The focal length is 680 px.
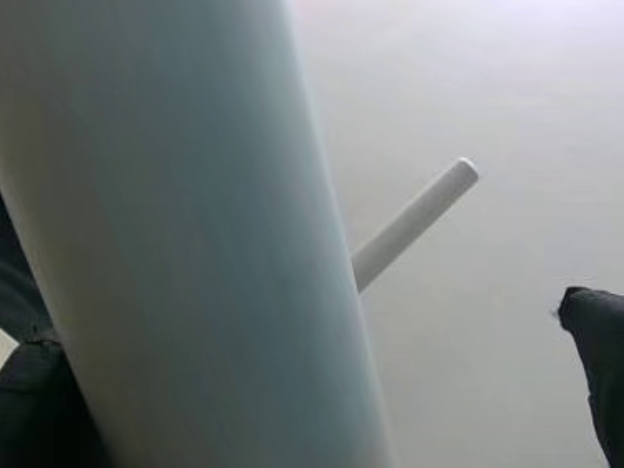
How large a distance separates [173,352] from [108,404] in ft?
0.04

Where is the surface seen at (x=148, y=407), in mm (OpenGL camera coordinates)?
(-17, -18, -71)

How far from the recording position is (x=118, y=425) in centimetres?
7.4

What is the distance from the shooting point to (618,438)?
8.3 cm

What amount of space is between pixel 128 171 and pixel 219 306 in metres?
0.02

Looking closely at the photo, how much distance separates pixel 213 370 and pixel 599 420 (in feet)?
0.17

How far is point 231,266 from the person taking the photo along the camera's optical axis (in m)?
0.07

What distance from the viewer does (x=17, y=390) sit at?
7.1 centimetres

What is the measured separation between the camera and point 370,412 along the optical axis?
8.0 centimetres

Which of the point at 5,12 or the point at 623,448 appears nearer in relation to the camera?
the point at 5,12

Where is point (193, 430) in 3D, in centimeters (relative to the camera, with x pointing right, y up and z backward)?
(-1.3, -2.1, -7.1)

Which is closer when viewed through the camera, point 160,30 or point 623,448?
point 160,30

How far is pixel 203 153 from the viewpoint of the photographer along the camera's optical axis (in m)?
0.06

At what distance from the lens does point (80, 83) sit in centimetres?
6.1

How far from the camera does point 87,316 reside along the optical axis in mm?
69

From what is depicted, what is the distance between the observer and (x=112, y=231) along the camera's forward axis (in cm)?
6.5

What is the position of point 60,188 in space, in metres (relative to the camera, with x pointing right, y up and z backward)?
(-0.024, 0.004, -0.064)

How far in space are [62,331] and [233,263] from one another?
0.02 metres

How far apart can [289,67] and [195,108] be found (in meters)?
0.01
